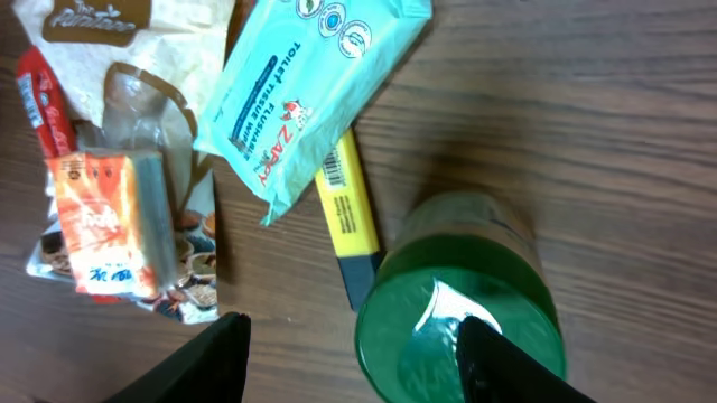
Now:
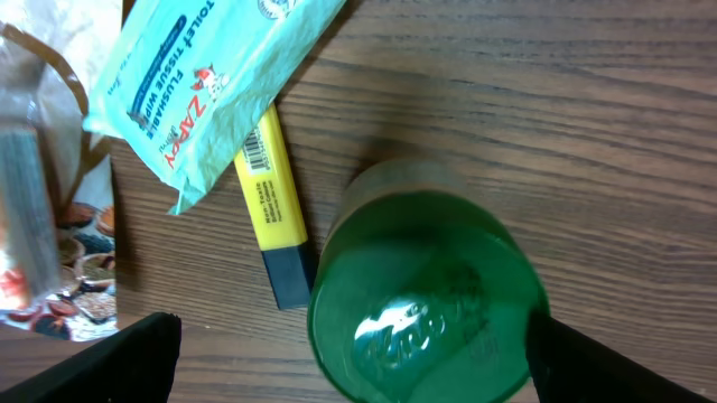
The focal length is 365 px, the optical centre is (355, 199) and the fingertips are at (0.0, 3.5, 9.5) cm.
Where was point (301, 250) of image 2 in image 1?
[373, 259]
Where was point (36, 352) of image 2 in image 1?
[155, 327]
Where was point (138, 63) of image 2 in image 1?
[237, 96]
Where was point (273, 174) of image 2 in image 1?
[349, 189]
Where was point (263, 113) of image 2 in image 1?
[341, 136]
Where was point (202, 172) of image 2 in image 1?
[288, 190]
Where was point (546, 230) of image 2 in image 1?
[623, 250]
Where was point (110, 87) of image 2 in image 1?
[215, 116]
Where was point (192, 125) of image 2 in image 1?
[281, 151]
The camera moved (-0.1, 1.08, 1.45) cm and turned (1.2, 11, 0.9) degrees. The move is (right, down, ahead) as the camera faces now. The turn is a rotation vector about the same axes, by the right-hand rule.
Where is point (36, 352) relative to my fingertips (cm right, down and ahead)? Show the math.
In image 1: (155, 327)
Lens distortion: small
Corrected for the turn = (155, 327) rotated by (-1.2, -11, -0.9) degrees = (52, 359)
Disparity in x = 52 - 36 = 16 px
Pixels from centre = 52 - 355 = -303 px
Depth = (focal length * move right - pixels from centre * move ahead) / disparity = (365 * (-0.1) - (-303) * 1.45) / 16 = (-36.5 - (-439.35)) / 16 = 402.85 / 16 = 25.2 cm
Right of the camera: about -22.3 cm
Down from the camera: about 10.6 cm
From the fingertips = (right, down, depth) - fingertips = (-22.3, 10.6, 25.2) - (0.0, 3.5, 9.5) = (-22.3, 7.1, 15.7) cm
Between the fingers? no
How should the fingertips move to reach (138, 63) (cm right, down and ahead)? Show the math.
In image 1: (237, 96)
Lens distortion: small
Corrected for the turn = (237, 96) rotated by (-1.2, -11, -0.9) degrees = (153, 98)
Disparity in y = 98 - 63 = 35 px
Pixels from centre = 98 - 199 = -101 px
Depth = (focal length * move down - pixels from centre * move ahead) / disparity = (365 * 1.08 - (-101) * 1.45) / 35 = (394.2 - (-146.45)) / 35 = 540.65 / 35 = 15.4 cm
Right of the camera: about -9.3 cm
Down from the camera: about -5.8 cm
From the fingertips = (right, down, depth) - fingertips = (-9.3, -5.8, 15.4) - (0.0, 3.5, 9.5) = (-9.3, -9.3, 5.9) cm
Between the fingers? no
